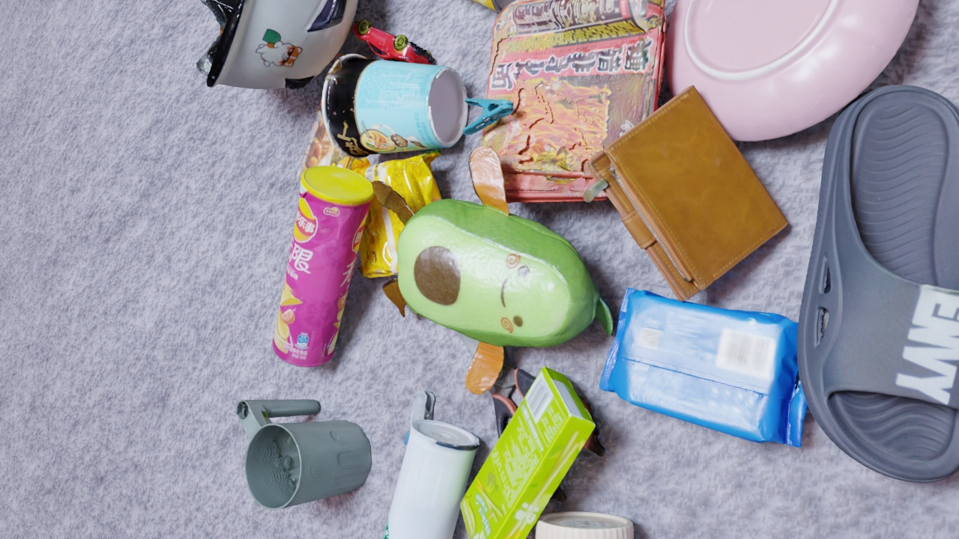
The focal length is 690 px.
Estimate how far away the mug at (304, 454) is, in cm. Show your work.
Opposite edges: (246, 454), (371, 454)
Actual size parallel to the image plane ≈ 13.2 cm
Apparent size = 371 - 246 = 125 px
Depth = focal length * actual size / apparent size = 690 * 13.2 / 125 = 72.9 cm
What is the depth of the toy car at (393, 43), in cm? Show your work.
Opposite edges: (352, 30), (436, 64)
Actual size parallel to the image plane ≈ 10.0 cm
Apparent size = sqrt((436 - 352)^2 + (64 - 30)^2) = 91 px
Depth = focal length * actual size / apparent size = 690 * 10.0 / 91 = 75.8 cm
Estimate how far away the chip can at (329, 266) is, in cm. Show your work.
Opposite edges: (340, 167), (306, 367)
Actual size parallel to the image plane ≈ 21.1 cm
Apparent size = sqrt((340 - 306)^2 + (367 - 167)^2) = 203 px
Depth = focal length * actual size / apparent size = 690 * 21.1 / 203 = 71.7 cm
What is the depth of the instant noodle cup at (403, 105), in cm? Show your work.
Opposite edges: (321, 105), (468, 105)
Actual size parallel to the image plane ≈ 15.1 cm
Apparent size = 468 - 321 = 147 px
Depth = focal length * actual size / apparent size = 690 * 15.1 / 147 = 70.9 cm
